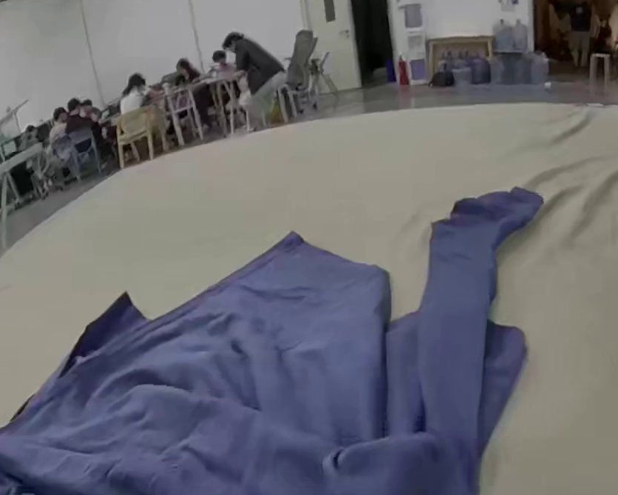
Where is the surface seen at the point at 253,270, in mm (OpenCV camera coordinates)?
(-62, 24, 477)

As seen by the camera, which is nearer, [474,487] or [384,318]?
[474,487]

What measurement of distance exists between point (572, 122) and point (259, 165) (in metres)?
0.73

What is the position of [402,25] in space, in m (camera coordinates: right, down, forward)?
(1.164, -3.462, 6.011)

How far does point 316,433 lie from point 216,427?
69 millimetres

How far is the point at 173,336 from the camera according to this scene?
40.5 cm

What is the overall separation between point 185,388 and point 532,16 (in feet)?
23.25

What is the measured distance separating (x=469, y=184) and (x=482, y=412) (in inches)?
16.39

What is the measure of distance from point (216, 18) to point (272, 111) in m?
3.25

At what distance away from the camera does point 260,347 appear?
34.1cm

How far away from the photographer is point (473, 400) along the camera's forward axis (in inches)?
8.91

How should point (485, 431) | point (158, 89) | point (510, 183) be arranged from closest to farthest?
point (485, 431)
point (510, 183)
point (158, 89)

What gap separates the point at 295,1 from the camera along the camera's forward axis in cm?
638.3

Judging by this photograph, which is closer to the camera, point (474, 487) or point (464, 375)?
point (474, 487)

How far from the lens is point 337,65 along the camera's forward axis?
670.0 cm

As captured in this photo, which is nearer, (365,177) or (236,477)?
(236,477)

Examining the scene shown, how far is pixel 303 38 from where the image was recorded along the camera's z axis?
4.94 m

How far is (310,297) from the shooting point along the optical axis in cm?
39.2

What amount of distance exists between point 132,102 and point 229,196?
5055 millimetres

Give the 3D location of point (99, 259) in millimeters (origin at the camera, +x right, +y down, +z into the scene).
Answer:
(-374, 4, 715)

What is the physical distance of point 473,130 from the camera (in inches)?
34.63

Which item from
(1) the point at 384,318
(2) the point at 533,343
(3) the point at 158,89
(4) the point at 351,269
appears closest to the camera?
(2) the point at 533,343

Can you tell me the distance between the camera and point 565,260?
0.35 meters
